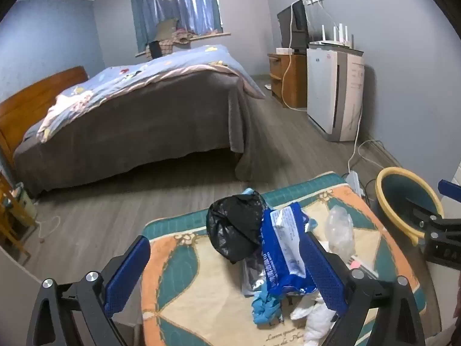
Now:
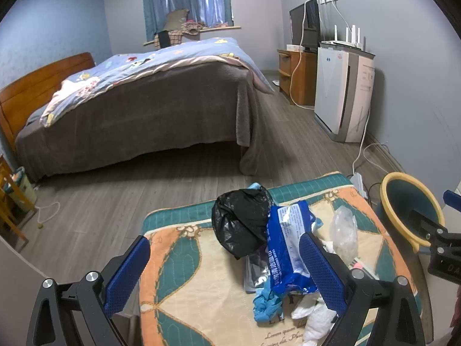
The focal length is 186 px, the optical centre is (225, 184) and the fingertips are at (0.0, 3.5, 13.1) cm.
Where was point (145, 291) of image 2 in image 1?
[146, 299]
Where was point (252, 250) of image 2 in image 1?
[248, 253]
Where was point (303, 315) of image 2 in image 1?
[302, 315]
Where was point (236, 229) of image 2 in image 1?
[231, 234]
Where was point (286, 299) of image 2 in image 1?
[285, 300]
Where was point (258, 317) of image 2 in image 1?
[258, 320]
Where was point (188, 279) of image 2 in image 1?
[187, 286]
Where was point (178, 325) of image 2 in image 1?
[180, 331]
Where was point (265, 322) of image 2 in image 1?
[265, 324]
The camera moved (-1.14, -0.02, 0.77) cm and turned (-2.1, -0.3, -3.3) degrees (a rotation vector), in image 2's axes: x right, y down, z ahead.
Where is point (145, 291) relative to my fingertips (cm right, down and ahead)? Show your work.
In image 1: (146, 299)
Lens distortion: too large to triangulate
Depth by eye: about 27.1 cm
Right of the camera: about -14.4 cm
Down from the camera: about 19.2 cm
From the fingertips = (right, down, depth) - fingertips = (-14.4, 19.2, 27.1) - (0.0, 3.5, 13.1) = (-14.4, 15.7, 14.0) cm
Would the fingertips close on that exact spot? no
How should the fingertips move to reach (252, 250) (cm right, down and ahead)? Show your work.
In image 1: (248, 253)
Lens distortion: small
Without the rotation = (248, 253) rotated by (2.1, 0.3, 3.3) degrees = (245, 247)
Disparity in x = 245 - 252 = -7 px, too small to triangulate
Depth by eye: about 26.6 cm
Right of the camera: about 4.1 cm
Down from the camera: about 9.9 cm
From the fingertips = (right, down, depth) - fingertips = (4.1, 9.9, 26.6) - (0.0, 3.5, 13.1) = (4.1, 6.4, 13.5) cm
Would the fingertips close on that exact spot? no
